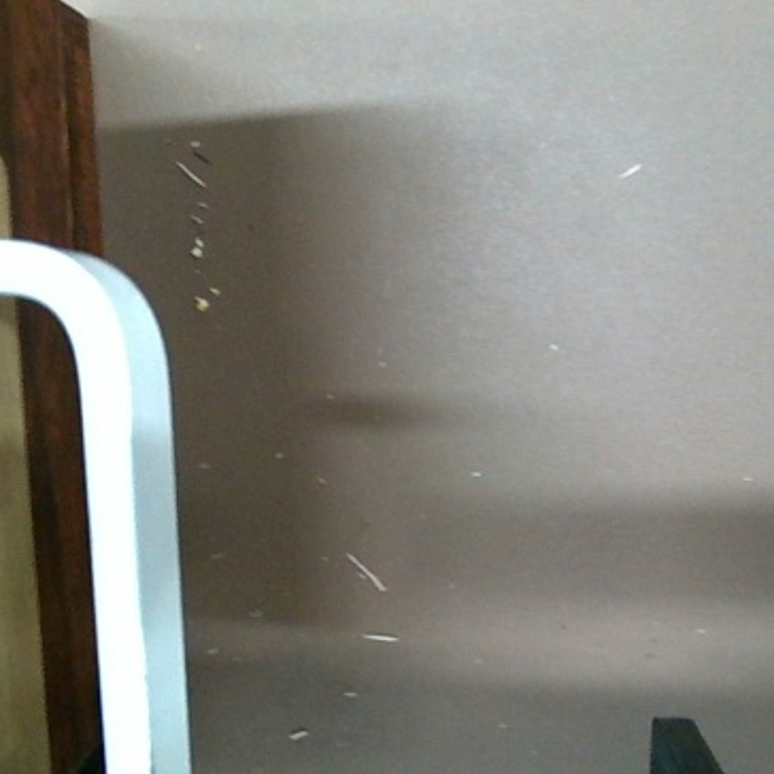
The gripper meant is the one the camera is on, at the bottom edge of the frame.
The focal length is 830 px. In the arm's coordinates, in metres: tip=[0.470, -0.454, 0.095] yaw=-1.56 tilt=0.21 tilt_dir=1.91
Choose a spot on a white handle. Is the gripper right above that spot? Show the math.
White handle: at (128, 556)
Going straight down, the gripper lands at: (494, 582)
Offset right in the picture ≈ -0.028 m
Offset up in the picture ≈ 0.052 m
Picture right, in the arm's axes = (cos(yaw), sin(yaw)) = (cos(-1.56), sin(-1.56)) = (0.011, -1.000)
Picture up, in the arm's axes = (-sin(yaw), cos(yaw)) = (1.000, 0.011)
Move = offset right · picture right + offset up · picture up = -0.028 · (0.011, -1.000) + 0.052 · (1.000, 0.011) = (0.052, 0.029) m
New position = tip + move = (0.470, -0.454) + (0.052, 0.029) = (0.522, -0.425) m
Length of the move = √(0.052² + 0.029²) = 0.060 m
Lined up (within 0.02 m)? 0.060 ≥ 0.02, so no
